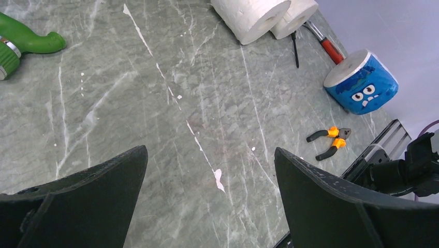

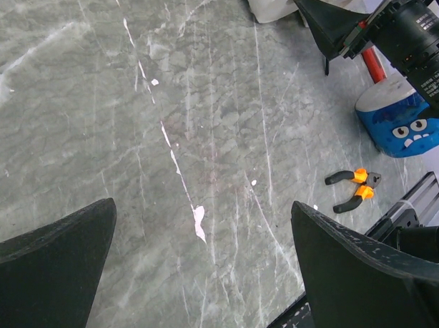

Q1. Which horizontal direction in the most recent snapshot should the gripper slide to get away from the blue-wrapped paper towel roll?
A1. Left

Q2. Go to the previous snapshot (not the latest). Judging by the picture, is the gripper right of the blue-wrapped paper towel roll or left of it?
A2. Left

